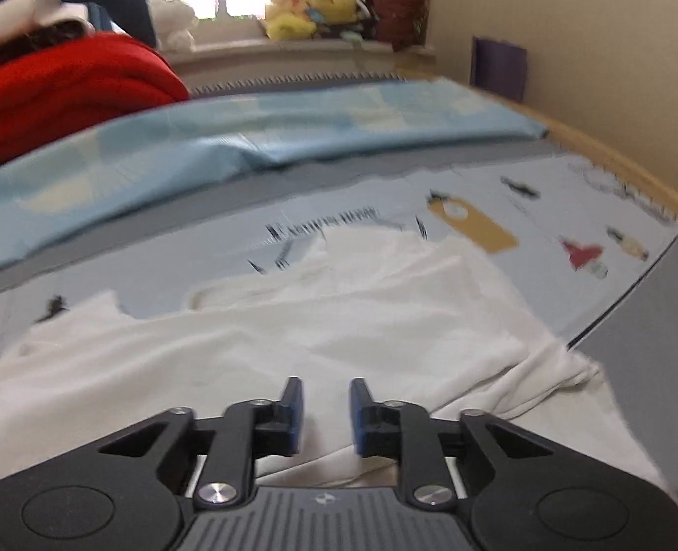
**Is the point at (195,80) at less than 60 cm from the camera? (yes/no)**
no

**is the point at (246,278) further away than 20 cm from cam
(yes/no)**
yes

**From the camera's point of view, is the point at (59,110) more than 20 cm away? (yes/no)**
yes

